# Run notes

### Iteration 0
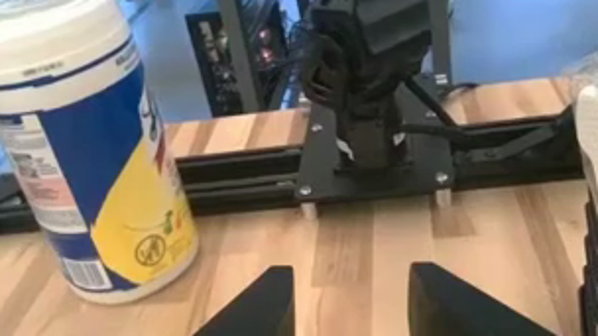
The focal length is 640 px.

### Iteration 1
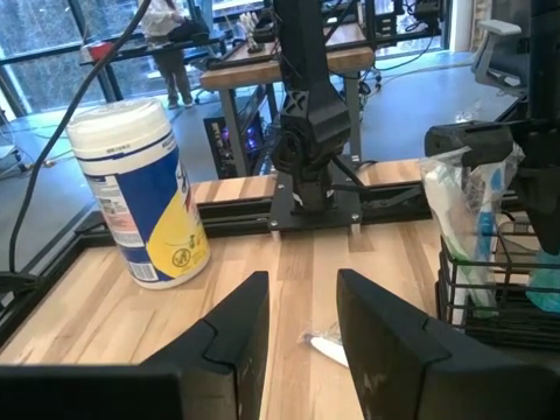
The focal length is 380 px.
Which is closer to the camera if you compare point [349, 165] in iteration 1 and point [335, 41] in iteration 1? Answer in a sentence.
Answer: Between point [349, 165] in iteration 1 and point [335, 41] in iteration 1, the one closer to the camera is point [349, 165] in iteration 1.
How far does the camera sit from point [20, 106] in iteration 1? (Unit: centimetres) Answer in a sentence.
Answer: The distance between the lens and point [20, 106] in iteration 1 is 490.9 centimetres.
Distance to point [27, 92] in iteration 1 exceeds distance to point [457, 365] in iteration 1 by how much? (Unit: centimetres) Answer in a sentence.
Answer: The distance from the camera to point [27, 92] in iteration 1 exceeds that to point [457, 365] in iteration 1 by 486.0 centimetres.
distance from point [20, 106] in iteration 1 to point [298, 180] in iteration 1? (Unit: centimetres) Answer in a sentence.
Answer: The Euclidean distance from point [20, 106] in iteration 1 to point [298, 180] in iteration 1 measures 577.7 centimetres.
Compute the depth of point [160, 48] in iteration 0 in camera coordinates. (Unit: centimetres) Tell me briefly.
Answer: The depth at point [160, 48] in iteration 0 is 363.5 centimetres.
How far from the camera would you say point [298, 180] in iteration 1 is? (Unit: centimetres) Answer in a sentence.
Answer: The camera is separated from point [298, 180] in iteration 1 by 48.9 centimetres.
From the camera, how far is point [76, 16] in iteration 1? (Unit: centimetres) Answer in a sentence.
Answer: The estimated depth of point [76, 16] in iteration 1 from the camera is 440.2 centimetres.
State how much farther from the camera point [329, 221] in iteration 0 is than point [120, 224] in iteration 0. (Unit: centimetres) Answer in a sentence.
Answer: The front-to-back separation from point [120, 224] in iteration 0 back to point [329, 221] in iteration 0 is 7.6 centimetres.
